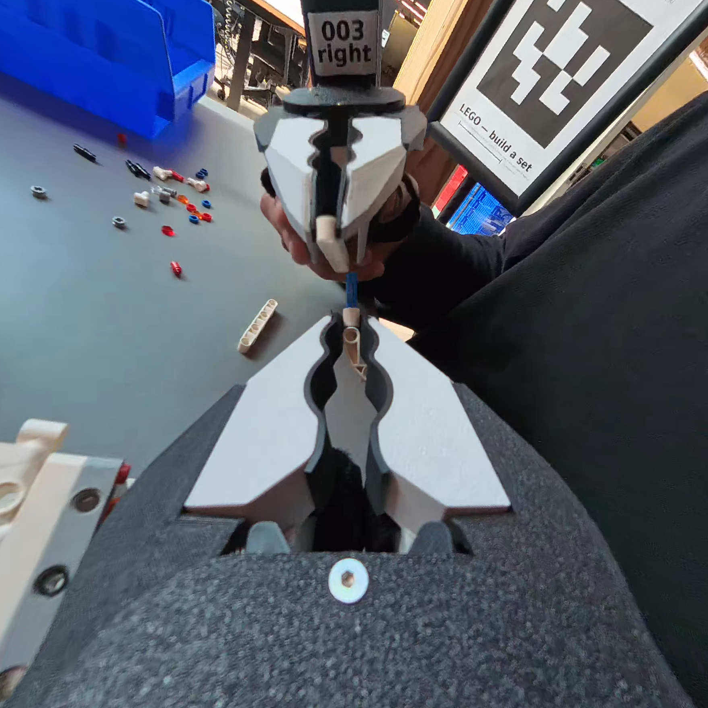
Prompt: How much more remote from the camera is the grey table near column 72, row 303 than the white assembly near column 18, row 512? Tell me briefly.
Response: 10.6 cm, approximately.

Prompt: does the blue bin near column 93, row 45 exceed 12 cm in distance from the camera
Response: Yep

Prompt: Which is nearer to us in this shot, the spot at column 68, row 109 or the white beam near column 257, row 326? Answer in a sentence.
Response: The white beam near column 257, row 326 is nearer.

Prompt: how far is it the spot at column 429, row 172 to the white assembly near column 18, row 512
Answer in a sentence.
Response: It comes to 83.1 cm.

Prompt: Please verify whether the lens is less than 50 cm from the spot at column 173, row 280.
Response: Yep

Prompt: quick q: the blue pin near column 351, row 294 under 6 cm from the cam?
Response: Nope

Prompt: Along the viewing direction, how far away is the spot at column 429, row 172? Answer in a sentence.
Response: The camera is 73.0 cm from the spot at column 429, row 172.

